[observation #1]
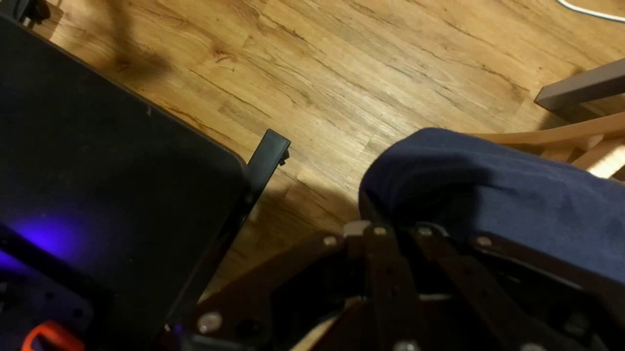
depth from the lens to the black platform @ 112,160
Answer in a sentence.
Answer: From the lens, the black platform @ 112,160 is about 277 millimeters away.
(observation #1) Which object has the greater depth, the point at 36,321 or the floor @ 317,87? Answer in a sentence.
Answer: Of the point at 36,321 and the floor @ 317,87, the one sitting further away is the floor @ 317,87.
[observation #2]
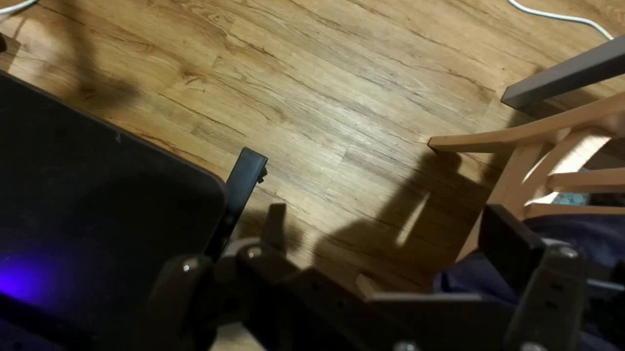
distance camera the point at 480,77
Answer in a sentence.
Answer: From the viewpoint of this photo, the point at 480,77 is 1054 millimeters away.
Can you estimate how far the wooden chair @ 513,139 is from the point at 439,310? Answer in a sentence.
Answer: The real-world distance between the point at 439,310 and the wooden chair @ 513,139 is approximately 638 millimeters.
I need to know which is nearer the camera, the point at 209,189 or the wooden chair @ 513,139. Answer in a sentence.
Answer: The point at 209,189 and the wooden chair @ 513,139 differ in depth, and the closer of them is the point at 209,189.
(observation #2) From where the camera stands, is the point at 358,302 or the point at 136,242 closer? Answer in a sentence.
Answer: Comparing the point at 358,302 and the point at 136,242, the smaller distance from the camera belongs to the point at 358,302.
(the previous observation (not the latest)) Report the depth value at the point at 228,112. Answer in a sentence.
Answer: The point at 228,112 appears at a camera distance of 1043 millimeters.
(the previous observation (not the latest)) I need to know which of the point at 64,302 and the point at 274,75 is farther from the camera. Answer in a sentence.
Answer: Of the two, the point at 64,302 and the point at 274,75, the farther is the point at 274,75.
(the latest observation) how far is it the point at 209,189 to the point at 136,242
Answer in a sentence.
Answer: As the crow flies, the point at 209,189 to the point at 136,242 is 65 millimeters.
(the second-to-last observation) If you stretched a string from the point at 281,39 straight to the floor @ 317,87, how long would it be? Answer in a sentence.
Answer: A straight line from the point at 281,39 to the floor @ 317,87 would be 173 millimeters long.
